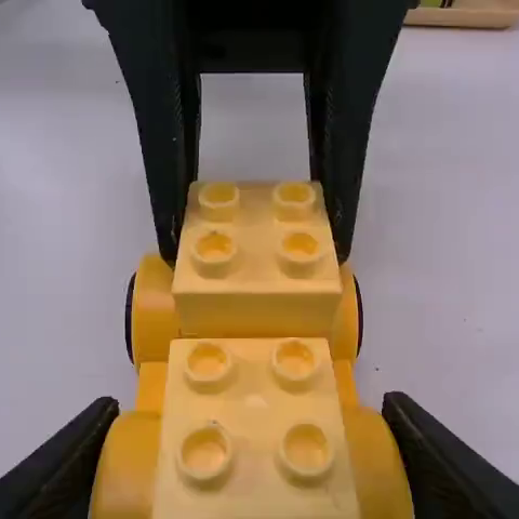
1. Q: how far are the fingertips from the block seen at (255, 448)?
I estimate 25 mm.
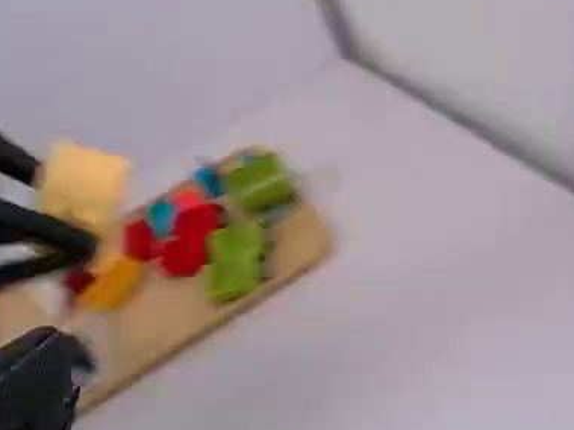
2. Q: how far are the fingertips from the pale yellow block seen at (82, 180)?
I estimate 195 mm.
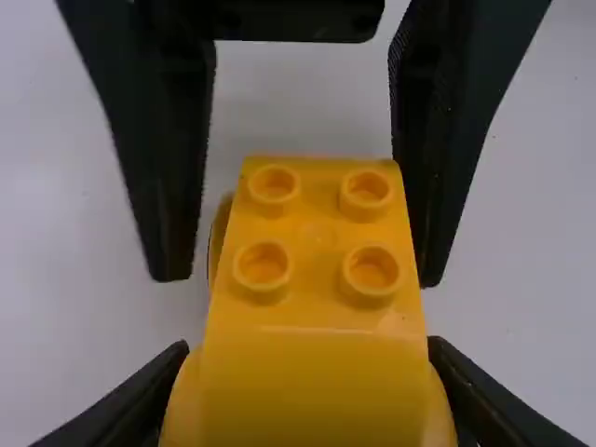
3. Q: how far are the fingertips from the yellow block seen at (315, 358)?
I estimate 47 mm.
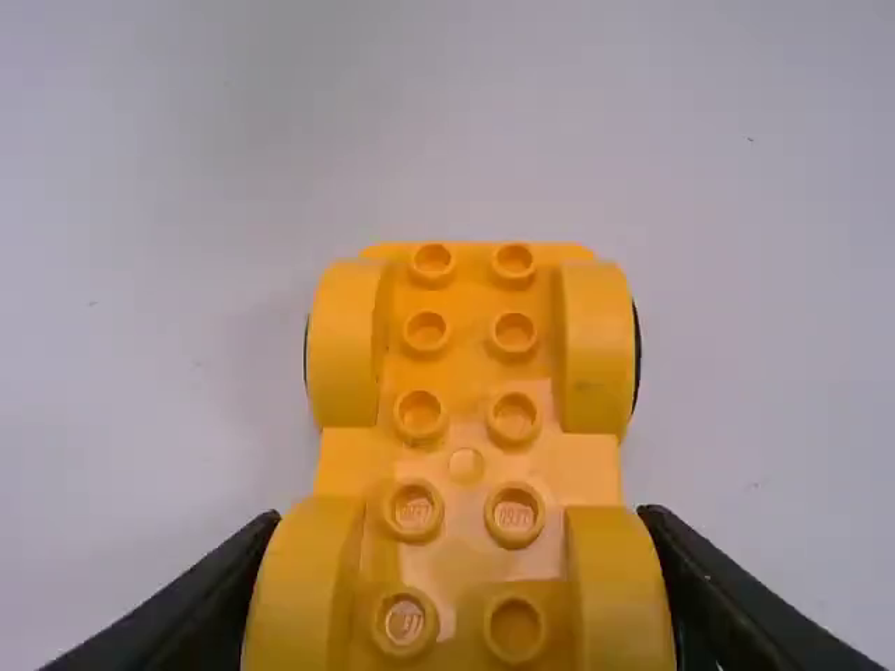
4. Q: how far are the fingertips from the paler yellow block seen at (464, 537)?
I estimate 10 mm.
